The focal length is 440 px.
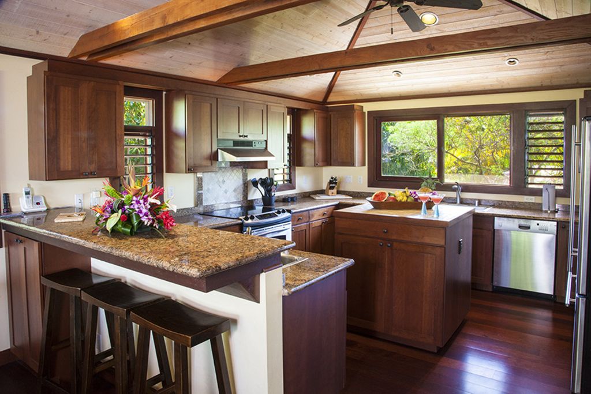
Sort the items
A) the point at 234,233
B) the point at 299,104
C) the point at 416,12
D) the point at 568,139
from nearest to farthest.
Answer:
1. the point at 234,233
2. the point at 416,12
3. the point at 568,139
4. the point at 299,104

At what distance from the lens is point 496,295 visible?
16.0ft

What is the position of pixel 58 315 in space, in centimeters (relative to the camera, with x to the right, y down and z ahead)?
(-161, 81, 301)

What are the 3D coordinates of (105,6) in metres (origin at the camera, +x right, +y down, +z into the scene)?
(-1.30, -1.31, 3.04)

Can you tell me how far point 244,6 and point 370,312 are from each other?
258cm

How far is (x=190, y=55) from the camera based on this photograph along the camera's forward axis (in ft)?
13.1

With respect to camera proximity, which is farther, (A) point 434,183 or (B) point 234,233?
(A) point 434,183

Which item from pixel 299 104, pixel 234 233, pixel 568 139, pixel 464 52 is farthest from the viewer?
pixel 299 104

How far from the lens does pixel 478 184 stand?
18.1 feet

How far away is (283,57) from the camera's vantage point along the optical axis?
4.68m

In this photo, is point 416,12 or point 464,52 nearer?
point 464,52

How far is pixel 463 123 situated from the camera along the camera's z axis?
5.60 metres

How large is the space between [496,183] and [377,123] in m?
1.77

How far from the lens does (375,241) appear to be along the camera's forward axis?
12.2 feet

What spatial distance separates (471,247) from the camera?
4543 mm

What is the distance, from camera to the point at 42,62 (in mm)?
3346

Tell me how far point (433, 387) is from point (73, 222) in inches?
102

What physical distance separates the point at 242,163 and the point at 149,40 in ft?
7.75

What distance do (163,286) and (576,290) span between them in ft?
8.25

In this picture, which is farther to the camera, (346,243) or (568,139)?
(568,139)

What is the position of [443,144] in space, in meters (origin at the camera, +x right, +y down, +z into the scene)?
(1.91, -0.68, 5.74)

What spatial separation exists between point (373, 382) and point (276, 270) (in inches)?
59.6

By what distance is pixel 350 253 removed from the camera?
3861 millimetres
